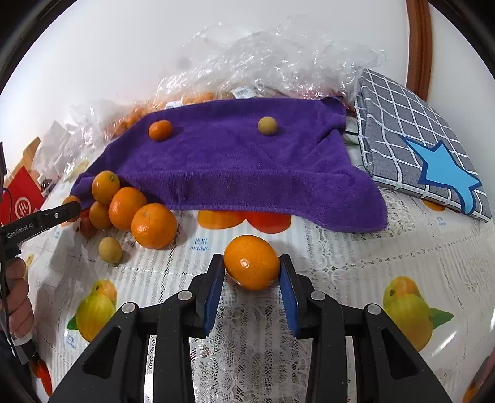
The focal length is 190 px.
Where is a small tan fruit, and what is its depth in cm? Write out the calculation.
Pixel: (267, 125)
Edges: (257, 125), (277, 125)
Size in pixels = 277 - 257 = 20 px
Real size: about 2.6 cm
Depth = focal length * real size / size in pixels = 190 * 2.6 / 20 = 24.7 cm
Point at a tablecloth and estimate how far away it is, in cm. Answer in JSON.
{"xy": [340, 248], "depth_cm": 13.3}
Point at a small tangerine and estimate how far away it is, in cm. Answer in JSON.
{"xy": [160, 130], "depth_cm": 26.2}
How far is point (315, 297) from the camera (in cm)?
7.3
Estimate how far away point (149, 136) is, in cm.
29.1
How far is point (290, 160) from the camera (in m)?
0.199
